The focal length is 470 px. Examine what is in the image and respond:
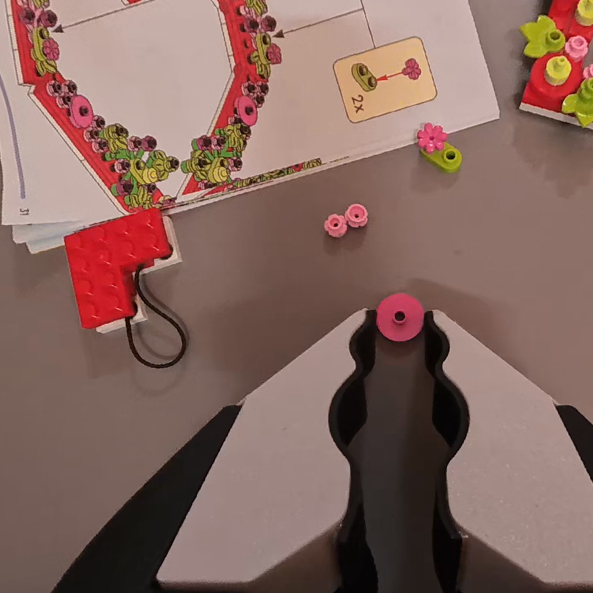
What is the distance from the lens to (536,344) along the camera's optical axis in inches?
5.48

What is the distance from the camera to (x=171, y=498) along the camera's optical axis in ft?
0.259

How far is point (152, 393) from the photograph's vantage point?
0.555 ft

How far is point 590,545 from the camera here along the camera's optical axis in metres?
0.056

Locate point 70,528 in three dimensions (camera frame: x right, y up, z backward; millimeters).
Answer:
(-70, -77, -164)

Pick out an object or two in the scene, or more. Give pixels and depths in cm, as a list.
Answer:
- pink flower [432,137]: 16.0 cm
- open instruction booklet [205,40]: 19.4 cm

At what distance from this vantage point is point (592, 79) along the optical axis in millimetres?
139

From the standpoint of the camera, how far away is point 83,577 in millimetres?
69

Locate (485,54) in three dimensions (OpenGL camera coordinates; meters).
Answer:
(0.071, 0.086, -0.171)

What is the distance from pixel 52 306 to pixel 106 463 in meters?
0.058

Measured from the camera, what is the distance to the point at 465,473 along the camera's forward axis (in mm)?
72

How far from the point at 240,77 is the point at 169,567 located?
0.166 meters

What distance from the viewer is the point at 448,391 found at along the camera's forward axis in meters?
0.094
